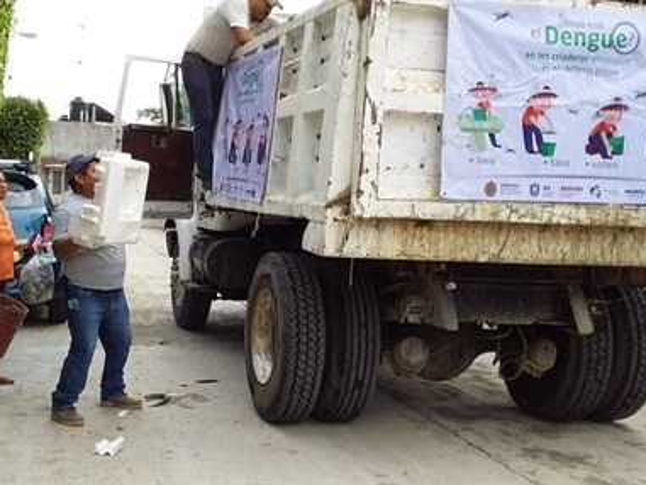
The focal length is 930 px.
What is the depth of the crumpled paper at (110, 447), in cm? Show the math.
Opposite edges: (93, 450), (123, 444)
True size ≈ 16.5 cm
Size in pixels = √((123 - 93)² + (450 - 444)²) = 31 px
Distance from the camera = focal length × true size / size in pixels = 930 × 16.5 / 31 = 495.0 cm
